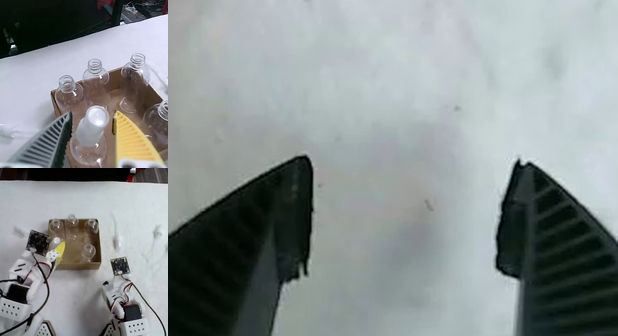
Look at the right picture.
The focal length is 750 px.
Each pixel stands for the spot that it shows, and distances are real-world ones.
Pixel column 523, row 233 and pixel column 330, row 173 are 2.0 inches apart.
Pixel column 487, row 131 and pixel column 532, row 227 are 1.7 inches apart.
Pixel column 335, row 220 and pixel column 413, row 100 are 1.2 inches apart.
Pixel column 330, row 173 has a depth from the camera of 6.1 inches.
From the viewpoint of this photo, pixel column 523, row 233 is 4.6 inches away.
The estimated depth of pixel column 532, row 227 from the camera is 4.5 inches.
